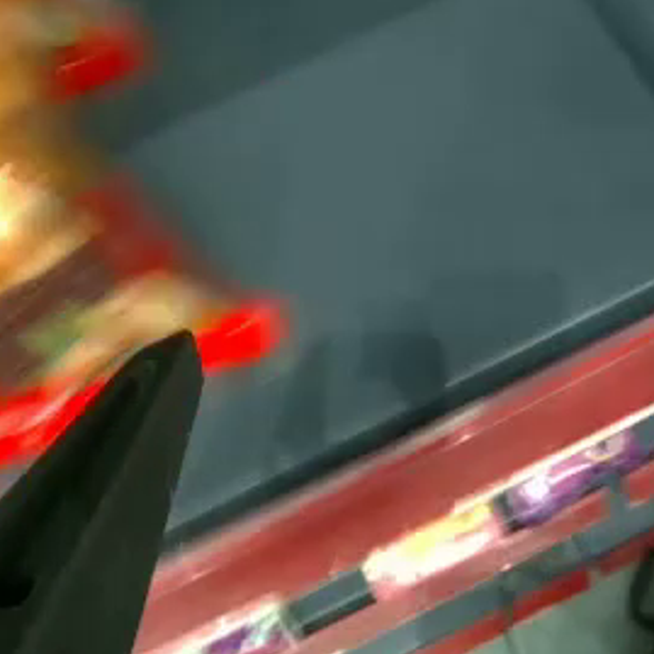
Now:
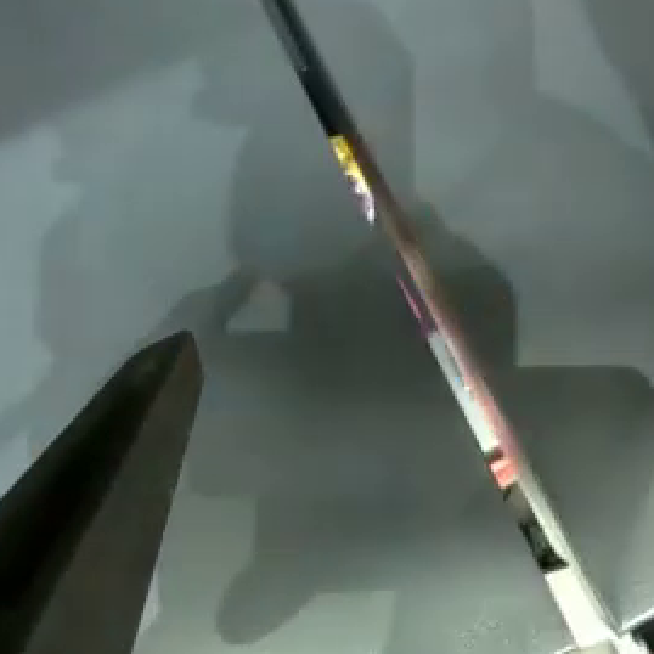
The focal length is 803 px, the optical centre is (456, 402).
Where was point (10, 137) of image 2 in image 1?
[425, 7]
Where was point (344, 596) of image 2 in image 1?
[621, 217]
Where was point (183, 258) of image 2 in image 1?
[519, 55]
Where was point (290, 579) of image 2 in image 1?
[589, 209]
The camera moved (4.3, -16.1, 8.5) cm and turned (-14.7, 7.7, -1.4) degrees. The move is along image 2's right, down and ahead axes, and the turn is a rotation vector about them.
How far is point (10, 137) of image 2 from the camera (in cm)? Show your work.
In image 1: (425, 7)
Lens distortion: small
With the camera's turn undone = (425, 7) rotated by (14.7, -7.7, 1.4) degrees = (313, -305)
Disparity in y = -305 - 137 = -442 px
Pixels from centre = -305 - 402 = -707 px
Depth = (focal length * move down - pixels from centre * move ahead) / disparity = (803 * (-16.1) - (-707) * 8.5) / (-442) = (-12928.3 - (-6009.5)) / (-442) = -6918.8 / (-442) = 15.7 cm
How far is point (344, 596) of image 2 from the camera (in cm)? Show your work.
In image 1: (621, 217)
Lens distortion: small
With the camera's turn undone = (621, 217) rotated by (14.7, -7.7, 1.4) degrees = (528, -10)
Disparity in y = -10 - 596 = -606 px
Pixels from centre = -10 - 402 = -412 px
Depth = (focal length * move down - pixels from centre * move ahead) / disparity = (803 * (-16.1) - (-412) * 8.5) / (-606) = (-12928.3 - (-3502)) / (-606) = -9426.3 / (-606) = 15.6 cm
